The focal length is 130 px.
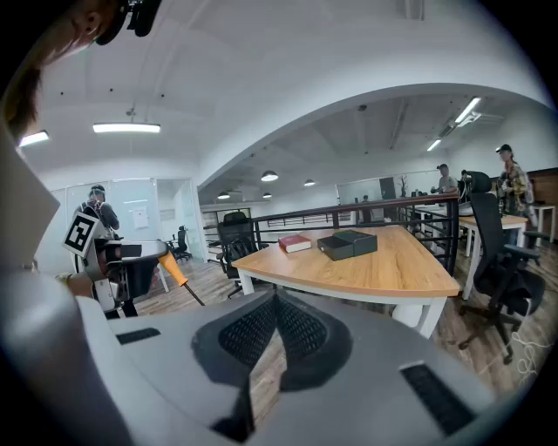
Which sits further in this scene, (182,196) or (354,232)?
(182,196)

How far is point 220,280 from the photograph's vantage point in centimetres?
222.8

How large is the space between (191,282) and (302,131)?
4852mm

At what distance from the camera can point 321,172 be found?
592.3 centimetres

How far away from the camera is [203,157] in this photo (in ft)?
9.823

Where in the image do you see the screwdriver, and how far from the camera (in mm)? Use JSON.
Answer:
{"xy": [172, 270], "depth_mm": 188}

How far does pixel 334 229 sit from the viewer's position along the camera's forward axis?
1.327 m

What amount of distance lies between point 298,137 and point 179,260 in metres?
5.922

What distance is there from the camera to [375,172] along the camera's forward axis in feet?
15.436

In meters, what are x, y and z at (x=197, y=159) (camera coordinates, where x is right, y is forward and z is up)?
(-2.258, 3.129, 1.814)

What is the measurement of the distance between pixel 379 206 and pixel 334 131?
385.5 centimetres

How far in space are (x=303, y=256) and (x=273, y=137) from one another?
183.8 centimetres

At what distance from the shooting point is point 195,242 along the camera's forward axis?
3.483 metres

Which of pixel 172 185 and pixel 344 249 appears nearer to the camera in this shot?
pixel 344 249

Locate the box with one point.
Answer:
(346,244)

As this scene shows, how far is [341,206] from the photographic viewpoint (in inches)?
53.07

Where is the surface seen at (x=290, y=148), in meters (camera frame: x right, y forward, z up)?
(0.448, 4.440, 2.803)

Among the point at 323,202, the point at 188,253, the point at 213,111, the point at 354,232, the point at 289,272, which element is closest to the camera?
the point at 289,272

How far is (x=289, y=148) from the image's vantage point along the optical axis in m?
4.426
